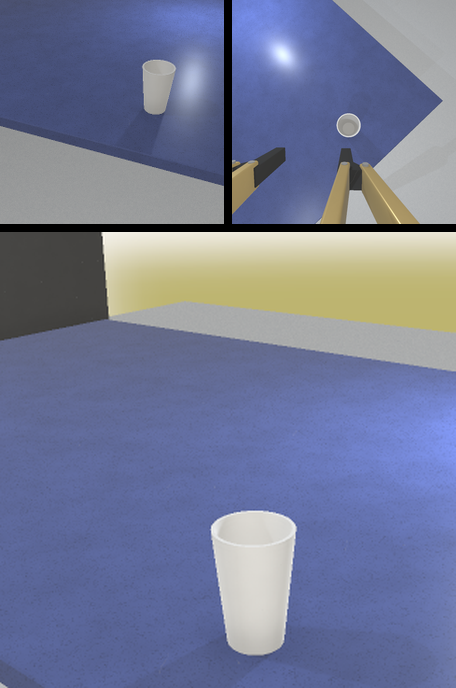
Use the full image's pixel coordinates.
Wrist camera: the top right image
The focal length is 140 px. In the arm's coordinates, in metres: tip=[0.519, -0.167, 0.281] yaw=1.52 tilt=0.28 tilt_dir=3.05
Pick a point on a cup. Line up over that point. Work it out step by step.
Cup: pixel (348, 125)
Going straight down, the gripper lands at: (338, 145)
Error right in the picture ~ 0.036 m
Error up in the picture ~ 0.073 m
Picture right, in the arm's axes = (cos(yaw), sin(yaw)) = (cos(1.52), sin(1.52)) = (0.051, 0.999)
Picture up, in the arm's axes = (-sin(yaw), cos(yaw)) = (-0.999, 0.051)
Move = error right * picture right + error up * picture up = 0.036 * (0.051, 0.999) + 0.073 * (-0.999, 0.051) = (-0.071, 0.040) m
Target = tip + move = (0.519, -0.167) + (-0.071, 0.040) = (0.448, -0.127) m
Distance to move = sqrt((-0.071)**2 + 0.040**2) = 0.081 m
Already lined up (within 0.02 m)? 0.081 >= 0.02, so no
